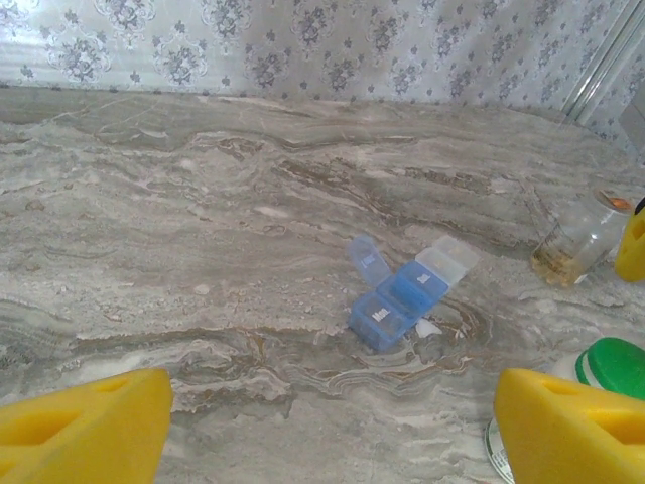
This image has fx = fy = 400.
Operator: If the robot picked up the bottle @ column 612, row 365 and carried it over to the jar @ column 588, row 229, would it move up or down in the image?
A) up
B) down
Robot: A
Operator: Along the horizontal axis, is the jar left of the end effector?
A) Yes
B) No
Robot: B
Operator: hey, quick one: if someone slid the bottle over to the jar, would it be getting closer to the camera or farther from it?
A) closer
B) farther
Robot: B
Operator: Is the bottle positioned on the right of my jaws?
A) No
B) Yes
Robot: B
